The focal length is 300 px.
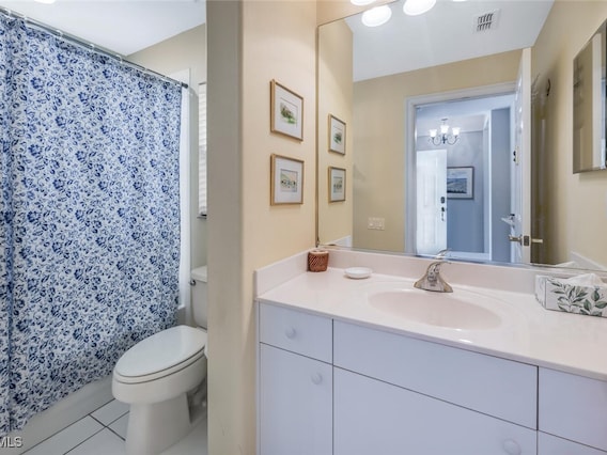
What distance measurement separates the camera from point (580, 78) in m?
1.10

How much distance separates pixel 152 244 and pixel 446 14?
203 centimetres

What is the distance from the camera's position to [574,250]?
1132 millimetres

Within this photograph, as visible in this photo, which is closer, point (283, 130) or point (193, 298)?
point (283, 130)

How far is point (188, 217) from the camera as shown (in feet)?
7.15

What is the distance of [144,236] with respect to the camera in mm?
1887

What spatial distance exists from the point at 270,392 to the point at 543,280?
41.0 inches

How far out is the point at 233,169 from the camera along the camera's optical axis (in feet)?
3.47

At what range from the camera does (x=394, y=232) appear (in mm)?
1475

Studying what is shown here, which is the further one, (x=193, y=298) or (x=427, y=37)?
(x=193, y=298)

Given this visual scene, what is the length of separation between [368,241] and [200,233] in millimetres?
1281

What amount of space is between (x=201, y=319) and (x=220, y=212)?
1.21 m

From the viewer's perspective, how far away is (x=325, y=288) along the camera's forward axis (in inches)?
48.3

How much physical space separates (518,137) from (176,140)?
6.54 ft

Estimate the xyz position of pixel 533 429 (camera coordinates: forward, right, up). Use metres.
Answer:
(0.72, 0.54, -0.47)

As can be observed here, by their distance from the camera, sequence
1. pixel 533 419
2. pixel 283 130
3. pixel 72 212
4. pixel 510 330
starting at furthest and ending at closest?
pixel 72 212 > pixel 283 130 > pixel 510 330 > pixel 533 419

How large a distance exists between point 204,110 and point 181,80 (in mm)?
332

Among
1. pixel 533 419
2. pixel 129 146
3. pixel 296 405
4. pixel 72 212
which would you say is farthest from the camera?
pixel 129 146

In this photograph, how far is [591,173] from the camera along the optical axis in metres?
1.09

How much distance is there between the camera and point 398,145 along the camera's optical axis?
151 centimetres

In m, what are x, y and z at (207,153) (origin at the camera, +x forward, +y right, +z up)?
(1.12, -0.37, 0.28)

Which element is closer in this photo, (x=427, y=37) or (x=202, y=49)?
(x=427, y=37)

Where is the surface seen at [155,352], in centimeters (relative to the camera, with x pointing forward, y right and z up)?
(150, -77, -65)
